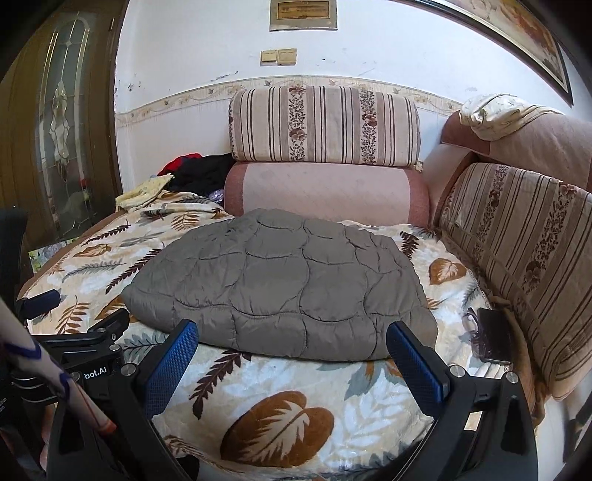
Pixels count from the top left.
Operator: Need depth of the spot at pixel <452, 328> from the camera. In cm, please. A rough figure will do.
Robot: roughly 34 centimetres
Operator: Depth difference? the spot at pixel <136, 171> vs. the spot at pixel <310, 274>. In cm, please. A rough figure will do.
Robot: roughly 80 centimetres
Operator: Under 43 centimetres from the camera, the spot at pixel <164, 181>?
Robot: no
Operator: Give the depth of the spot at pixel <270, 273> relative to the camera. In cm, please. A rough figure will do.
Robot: roughly 34 centimetres
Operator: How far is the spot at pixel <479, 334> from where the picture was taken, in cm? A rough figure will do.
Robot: roughly 32 centimetres
